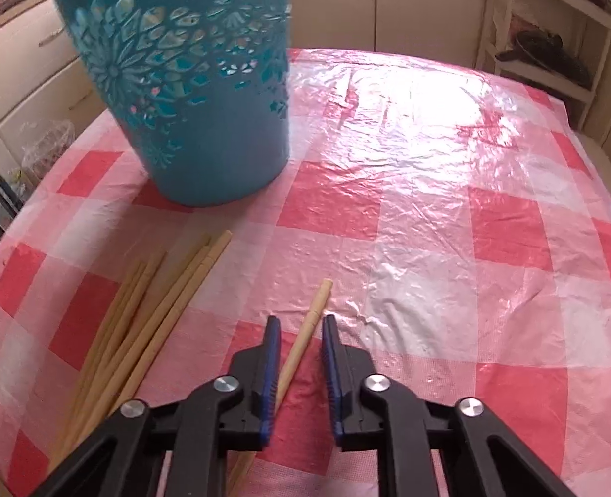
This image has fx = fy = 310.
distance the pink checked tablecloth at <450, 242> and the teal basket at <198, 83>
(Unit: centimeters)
15 cm
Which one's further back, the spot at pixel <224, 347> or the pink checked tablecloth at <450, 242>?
the pink checked tablecloth at <450, 242>
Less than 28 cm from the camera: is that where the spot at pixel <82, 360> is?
yes
